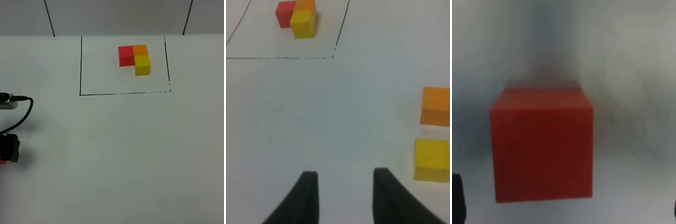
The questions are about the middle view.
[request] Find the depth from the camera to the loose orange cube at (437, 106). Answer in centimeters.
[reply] 39.3 cm
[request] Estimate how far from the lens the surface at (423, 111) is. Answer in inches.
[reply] 15.8 in
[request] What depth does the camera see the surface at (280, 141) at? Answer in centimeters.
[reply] 44.0 cm
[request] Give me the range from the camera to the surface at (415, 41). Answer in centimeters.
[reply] 53.8 cm
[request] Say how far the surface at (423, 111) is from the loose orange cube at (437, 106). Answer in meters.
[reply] 0.020 m
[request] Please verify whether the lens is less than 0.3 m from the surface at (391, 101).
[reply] nope
